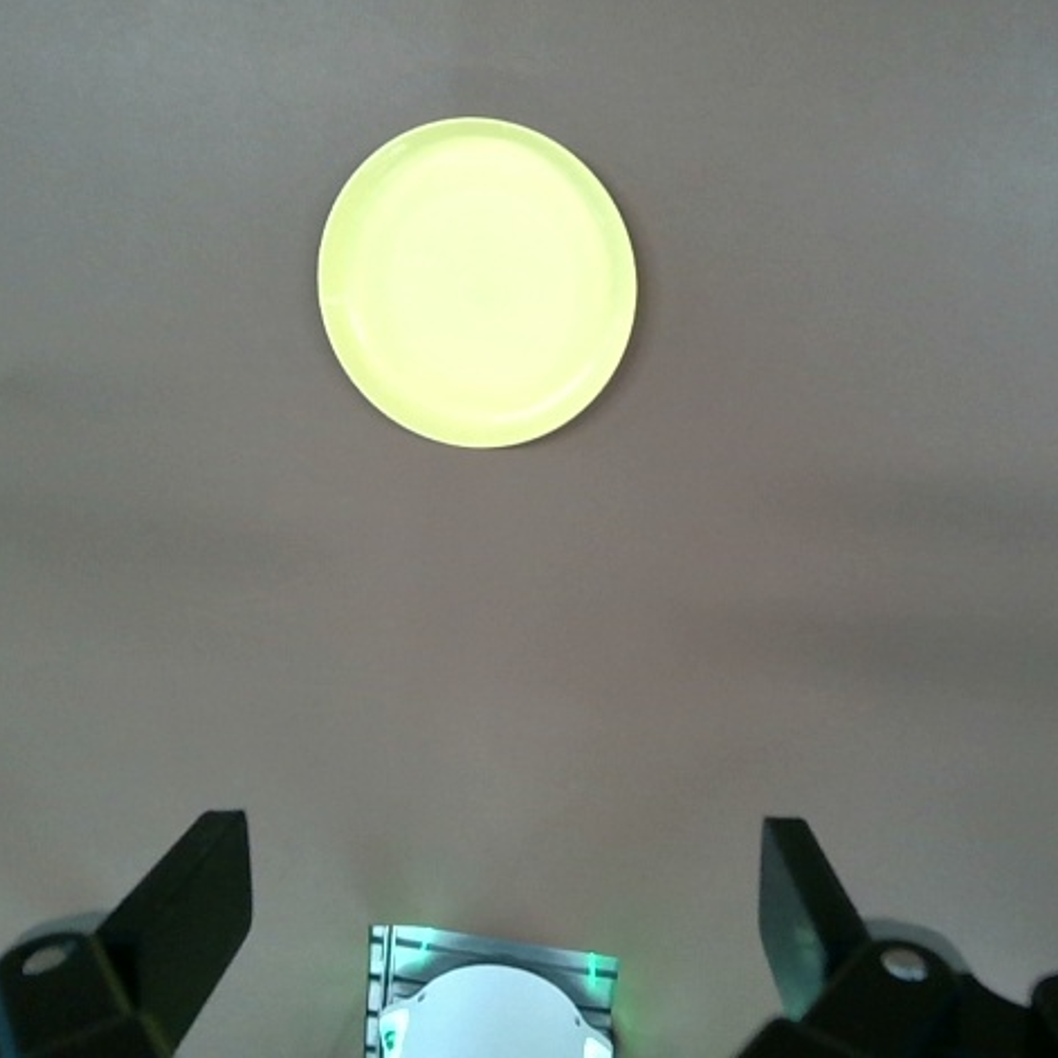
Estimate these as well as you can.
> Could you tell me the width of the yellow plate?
approximately 18.4 cm
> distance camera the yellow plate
approximately 50.8 cm
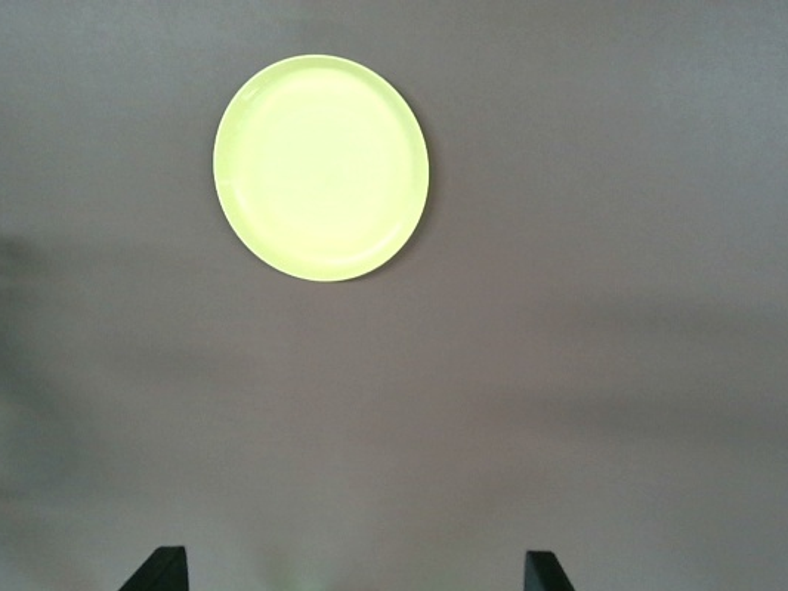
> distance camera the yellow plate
approximately 49.2 cm
